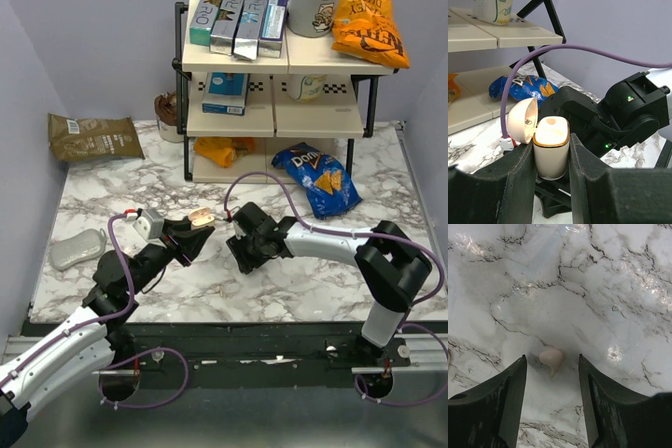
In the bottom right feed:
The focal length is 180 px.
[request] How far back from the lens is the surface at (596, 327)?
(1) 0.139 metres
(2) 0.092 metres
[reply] 1
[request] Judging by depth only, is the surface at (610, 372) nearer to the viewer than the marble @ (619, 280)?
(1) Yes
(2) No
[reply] 2
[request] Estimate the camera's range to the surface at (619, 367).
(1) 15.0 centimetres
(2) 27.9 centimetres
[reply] 1
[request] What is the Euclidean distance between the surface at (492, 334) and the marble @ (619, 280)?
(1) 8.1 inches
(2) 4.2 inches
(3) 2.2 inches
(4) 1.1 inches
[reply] 2
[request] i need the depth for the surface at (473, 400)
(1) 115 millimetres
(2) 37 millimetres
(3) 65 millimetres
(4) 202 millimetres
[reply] 3
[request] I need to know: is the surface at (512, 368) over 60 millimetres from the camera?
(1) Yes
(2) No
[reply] 1
